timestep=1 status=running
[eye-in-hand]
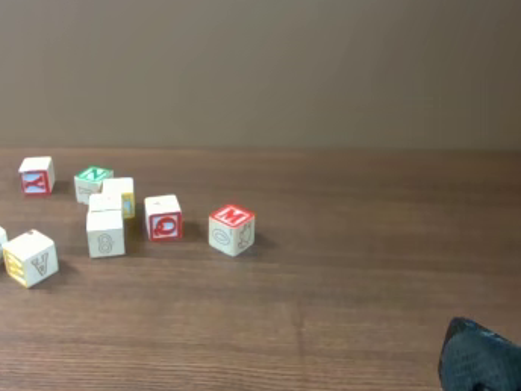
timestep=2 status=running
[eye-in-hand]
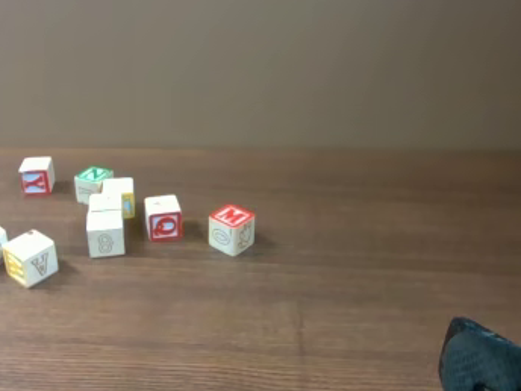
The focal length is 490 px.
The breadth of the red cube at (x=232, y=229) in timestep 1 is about 4.1 cm.
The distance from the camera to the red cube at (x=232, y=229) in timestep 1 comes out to 41.5 cm.
